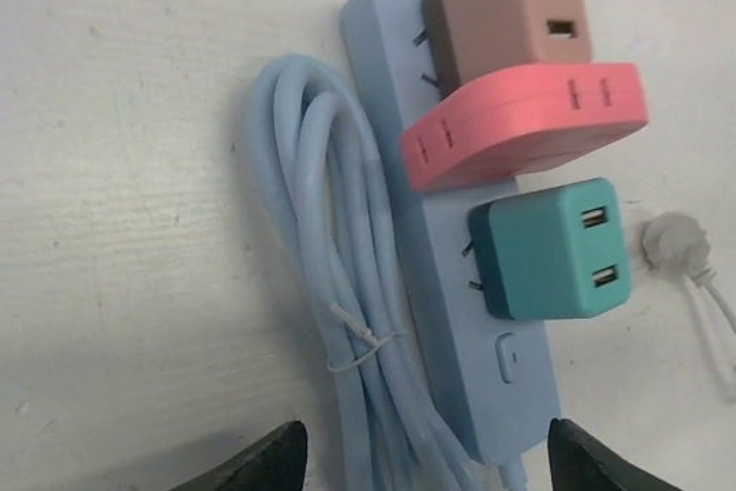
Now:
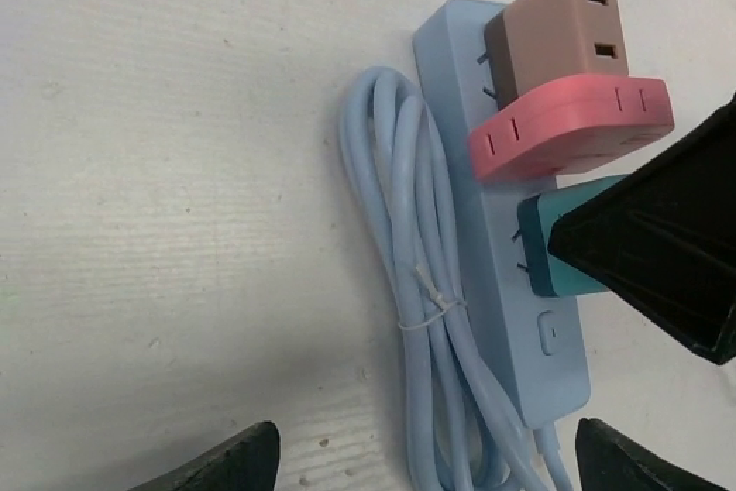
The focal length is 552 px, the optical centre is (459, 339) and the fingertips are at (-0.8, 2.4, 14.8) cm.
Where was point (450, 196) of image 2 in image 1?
[387, 206]
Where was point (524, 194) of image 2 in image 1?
[475, 201]
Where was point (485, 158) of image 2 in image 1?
[418, 166]
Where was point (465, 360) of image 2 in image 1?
[403, 402]
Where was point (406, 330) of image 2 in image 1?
[334, 371]
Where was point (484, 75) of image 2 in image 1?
[422, 59]
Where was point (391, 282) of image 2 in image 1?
[315, 316]
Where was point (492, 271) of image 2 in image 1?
[439, 292]
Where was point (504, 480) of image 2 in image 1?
out of view
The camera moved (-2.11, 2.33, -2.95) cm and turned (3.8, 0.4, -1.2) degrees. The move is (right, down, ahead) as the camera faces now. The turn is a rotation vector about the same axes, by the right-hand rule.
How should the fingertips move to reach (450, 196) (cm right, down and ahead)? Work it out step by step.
In image 1: (387, 206)
Lens distortion: small
Without the rotation = (387, 206) rotated by (-3.8, -0.4, 1.2) degrees = (386, 243)
Shift in x = 386 - 450 = -64 px
Pixels from centre = 386 - 459 = -73 px
Depth = (focal length * move right - pixels from centre * move ahead) / shift = (552 * (-2.11) - (-73) * (-2.95)) / (-64) = (-1164.72 - 215.35) / (-64) = -1380.07 / (-64) = 21.6 cm
Right of the camera = (x - centre x) * depth / focal length = (450 - 459) * 21.6 / 552 = -0.4 cm
Down from the camera = (y - centre y) * depth / focal length = (196 - 339) * 21.6 / 552 = -5.6 cm
From the fingertips = (right, down, depth) - fingertips = (-0.4, -5.6, 21.6) - (-0.8, 2.4, 14.8) = (0.4, -8.0, 6.8) cm
Between the fingers? no
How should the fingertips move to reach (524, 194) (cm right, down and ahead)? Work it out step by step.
In image 1: (475, 201)
Lens distortion: small
Without the rotation = (475, 201) rotated by (-3.8, -0.4, 1.2) degrees = (473, 240)
Shift in x = 473 - 524 = -51 px
Pixels from centre = 473 - 459 = 14 px
Depth = (focal length * move right - pixels from centre * move ahead) / shift = (552 * (-2.11) - 14 * (-2.95)) / (-51) = (-1164.72 - (-41.3)) / (-51) = -1123.42 / (-51) = 22.0 cm
Right of the camera = (x - centre x) * depth / focal length = (524 - 459) * 22.0 / 552 = 2.6 cm
Down from the camera = (y - centre y) * depth / focal length = (194 - 339) * 22.0 / 552 = -5.8 cm
From the fingertips = (right, down, depth) - fingertips = (2.6, -5.8, 22.0) - (-0.8, 2.4, 14.8) = (3.4, -8.2, 7.2) cm
Between the fingers? no
